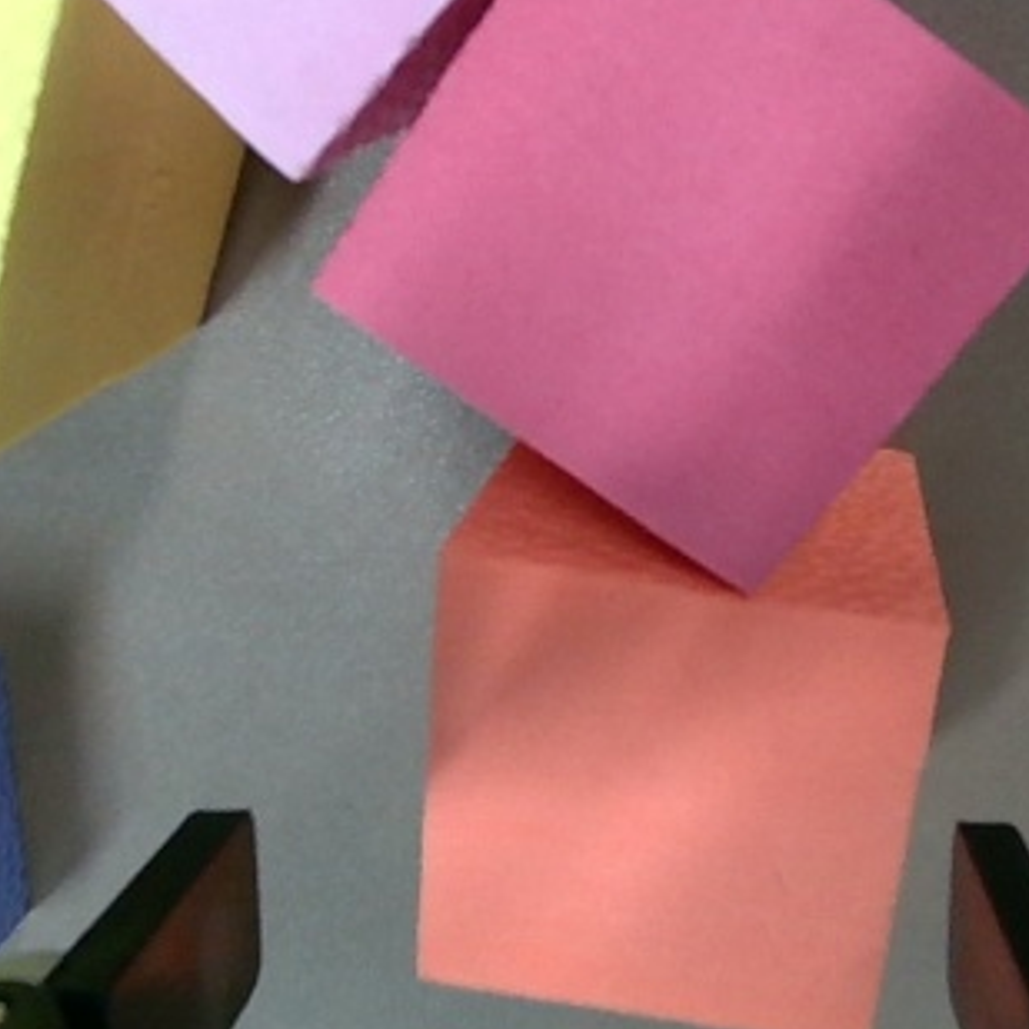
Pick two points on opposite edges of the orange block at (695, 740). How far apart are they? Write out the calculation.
Actual size: about 5.9 cm
Endpoints: (430, 726), (923, 752)
Size in pixels = sqrt((923 - 430)^2 + (752 - 726)^2) = 494 px
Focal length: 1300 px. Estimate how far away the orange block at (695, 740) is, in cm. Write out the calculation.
Distance from the camera = focal length * actual size / size in pixels = 1300 * 5.9 / 494 = 15.5 cm
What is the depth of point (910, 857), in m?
0.226
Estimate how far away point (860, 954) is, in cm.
16.0
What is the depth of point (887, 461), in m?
0.196
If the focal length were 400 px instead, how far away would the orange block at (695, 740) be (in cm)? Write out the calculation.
Distance from the camera = focal length * actual size / size in pixels = 400 * 5.9 / 494 = 4.8 cm
